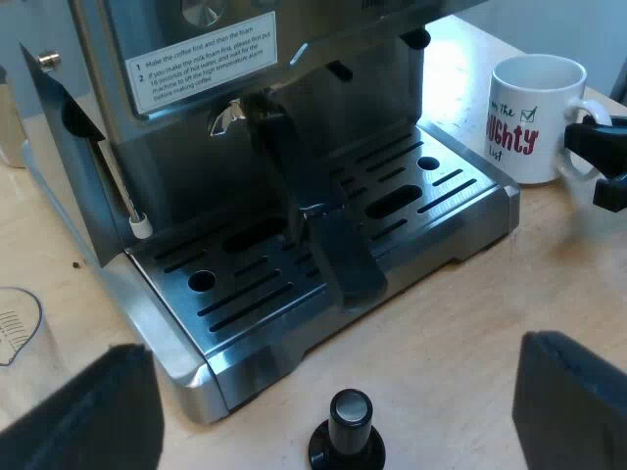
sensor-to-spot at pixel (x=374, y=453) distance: 384 millimetres
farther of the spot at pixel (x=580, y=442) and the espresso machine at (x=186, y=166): the espresso machine at (x=186, y=166)
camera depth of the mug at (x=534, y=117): 507 millimetres
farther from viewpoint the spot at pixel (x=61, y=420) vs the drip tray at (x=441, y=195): the drip tray at (x=441, y=195)
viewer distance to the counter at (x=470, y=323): 465 millimetres
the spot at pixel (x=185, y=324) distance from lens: 392 millimetres
